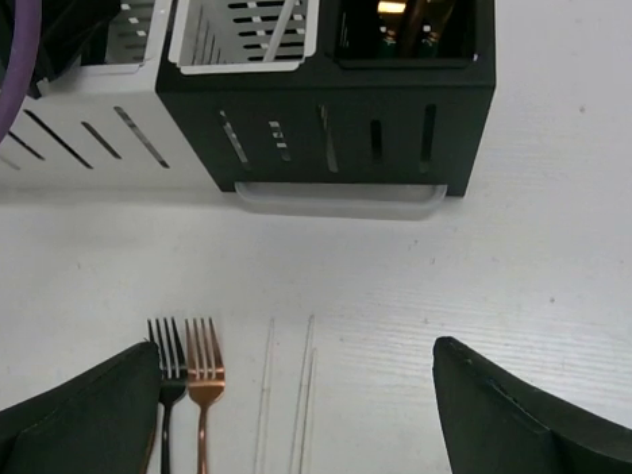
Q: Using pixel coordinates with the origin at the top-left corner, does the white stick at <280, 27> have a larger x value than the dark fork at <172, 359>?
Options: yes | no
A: yes
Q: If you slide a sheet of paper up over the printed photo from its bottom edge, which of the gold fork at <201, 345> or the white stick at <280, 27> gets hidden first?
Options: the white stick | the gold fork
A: the gold fork
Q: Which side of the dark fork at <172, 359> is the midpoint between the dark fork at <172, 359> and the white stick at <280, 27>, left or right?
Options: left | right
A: right
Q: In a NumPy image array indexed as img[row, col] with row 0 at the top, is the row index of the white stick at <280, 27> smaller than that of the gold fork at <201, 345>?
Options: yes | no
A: yes
